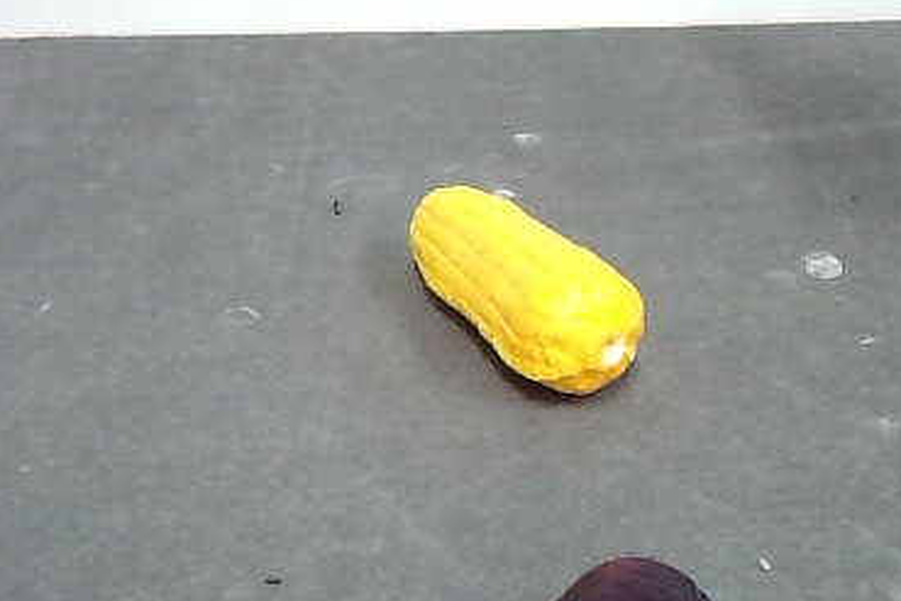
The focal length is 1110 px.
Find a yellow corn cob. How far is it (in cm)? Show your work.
Pixel: (528, 284)
Endpoints: (486, 343), (559, 233)
Span in the image = √((559 − 486)² + (343 − 233)²) = 132 px
Physical span ≈ 4.7 cm
Depth = focal length × physical span / span in the image = 1110 × 4.7 / 132 = 39.5 cm
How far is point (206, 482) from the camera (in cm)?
33.7
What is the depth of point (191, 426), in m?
0.36
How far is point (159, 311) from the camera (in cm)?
42.3
